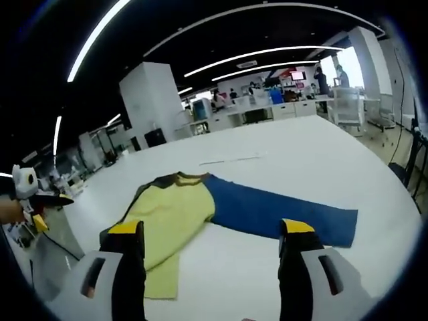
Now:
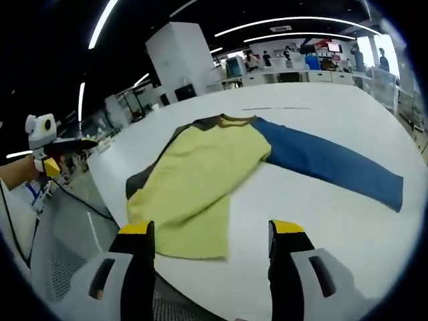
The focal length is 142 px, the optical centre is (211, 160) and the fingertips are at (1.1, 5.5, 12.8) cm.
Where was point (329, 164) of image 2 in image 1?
[270, 218]
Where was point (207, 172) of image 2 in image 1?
[163, 231]
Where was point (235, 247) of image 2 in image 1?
[184, 290]
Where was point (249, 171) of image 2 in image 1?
[195, 231]
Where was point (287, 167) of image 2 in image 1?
[228, 226]
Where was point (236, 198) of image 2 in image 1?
[185, 254]
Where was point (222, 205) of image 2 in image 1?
[173, 261]
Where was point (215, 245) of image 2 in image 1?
[167, 290]
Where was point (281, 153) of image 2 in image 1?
[224, 213]
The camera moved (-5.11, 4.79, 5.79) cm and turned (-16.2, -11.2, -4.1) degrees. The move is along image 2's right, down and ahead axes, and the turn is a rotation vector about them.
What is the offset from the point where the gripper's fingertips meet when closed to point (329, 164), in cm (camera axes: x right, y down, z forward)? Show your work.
In image 1: (270, 218)
Lens distortion: too large to triangulate
Depth by eye: about 18.3 cm
Right of the camera: about 20.6 cm
Down from the camera: about 0.7 cm
From the fingertips = (right, down, depth) - fingertips = (20.6, 0.7, 18.3) - (1.1, 5.5, 12.8) = (19.5, -4.8, 5.5) cm
Would the fingertips close on that exact spot? no
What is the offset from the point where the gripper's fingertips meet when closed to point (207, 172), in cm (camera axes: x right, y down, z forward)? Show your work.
In image 1: (163, 231)
Lens distortion: too large to triangulate
Depth by eye: about 28.3 cm
Right of the camera = (x - centre x) * depth / focal length = (207 - 211) * 28.3 / 142 = -0.8 cm
Down from the camera = (y - centre y) * depth / focal length = (172 - 160) * 28.3 / 142 = 2.4 cm
From the fingertips = (right, down, depth) - fingertips = (-0.8, 2.4, 28.3) - (1.1, 5.5, 12.8) = (-1.9, -3.1, 15.5) cm
Would the fingertips close on that exact spot? no
